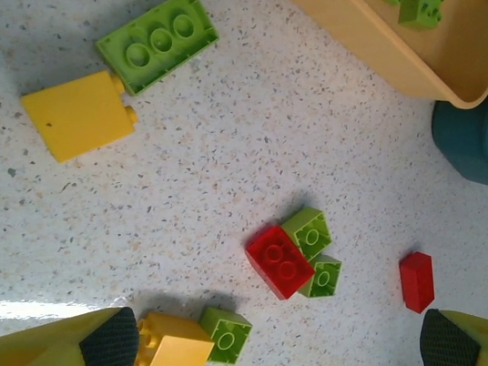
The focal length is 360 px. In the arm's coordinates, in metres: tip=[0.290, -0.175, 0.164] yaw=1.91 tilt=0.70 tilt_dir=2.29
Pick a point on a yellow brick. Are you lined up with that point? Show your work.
Yellow brick: pixel (78, 116)
Going straight down, the gripper lands at: (122, 207)
Offset right in the image ≈ -0.022 m
Offset up in the image ≈ 0.054 m
Image right, in the arm's axes = (cos(yaw), sin(yaw)) = (cos(1.91), sin(1.91)) = (-0.333, 0.943)
Image up, in the arm's axes = (-sin(yaw), cos(yaw)) = (-0.943, -0.333)
Move = offset right × image right + offset up × image up = -0.022 × (-0.333, 0.943) + 0.054 × (-0.943, -0.333) = (-0.044, -0.039) m
Goal = tip + move = (0.290, -0.175) + (-0.044, -0.039) = (0.246, -0.214) m
Distance to move = √((-0.044)² + (-0.039)²) = 0.059 m
Lined up (within 0.02 m)? 0.059 ≥ 0.02, so no
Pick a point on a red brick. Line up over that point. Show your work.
Red brick: pixel (279, 262)
Going straight down, the gripper lands at: (122, 207)
Offset right in the image ≈ 0.103 m
Offset up in the image ≈ -0.056 m
Image right, in the arm's axes = (cos(yaw), sin(yaw)) = (cos(1.91), sin(1.91)) = (-0.333, 0.943)
Image up, in the arm's axes = (-sin(yaw), cos(yaw)) = (-0.943, -0.333)
Move = offset right × image right + offset up × image up = 0.103 × (-0.333, 0.943) + (-0.056) × (-0.943, -0.333) = (0.019, 0.116) m
Goal = tip + move = (0.290, -0.175) + (0.019, 0.116) = (0.309, -0.059) m
Distance to move = √(0.019² + 0.116²) = 0.118 m
Already lined up (within 0.02 m)? 0.118 ≥ 0.02, so no
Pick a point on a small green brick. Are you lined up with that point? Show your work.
Small green brick: pixel (226, 333)
Going straight down, the gripper lands at: (122, 207)
Offset right in the image ≈ 0.055 m
Offset up in the image ≈ -0.097 m
Image right, in the arm's axes = (cos(yaw), sin(yaw)) = (cos(1.91), sin(1.91)) = (-0.333, 0.943)
Image up, in the arm's axes = (-sin(yaw), cos(yaw)) = (-0.943, -0.333)
Move = offset right × image right + offset up × image up = 0.055 × (-0.333, 0.943) + (-0.097) × (-0.943, -0.333) = (0.073, 0.084) m
Goal = tip + move = (0.290, -0.175) + (0.073, 0.084) = (0.363, -0.091) m
Distance to move = √(0.073² + 0.084²) = 0.111 m
Lined up (within 0.02 m)? 0.111 ≥ 0.02, so no
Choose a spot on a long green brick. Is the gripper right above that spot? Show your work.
Long green brick: pixel (157, 41)
Going straight down, the gripper lands at: (122, 207)
Offset right in the image ≈ 0.025 m
Offset up in the image ≈ 0.094 m
Image right, in the arm's axes = (cos(yaw), sin(yaw)) = (cos(1.91), sin(1.91)) = (-0.333, 0.943)
Image up, in the arm's axes = (-sin(yaw), cos(yaw)) = (-0.943, -0.333)
Move = offset right × image right + offset up × image up = 0.025 × (-0.333, 0.943) + 0.094 × (-0.943, -0.333) = (-0.097, -0.008) m
Goal = tip + move = (0.290, -0.175) + (-0.097, -0.008) = (0.193, -0.183) m
Distance to move = √((-0.097)² + (-0.008)²) = 0.097 m
Lined up (within 0.02 m)? 0.097 ≥ 0.02, so no
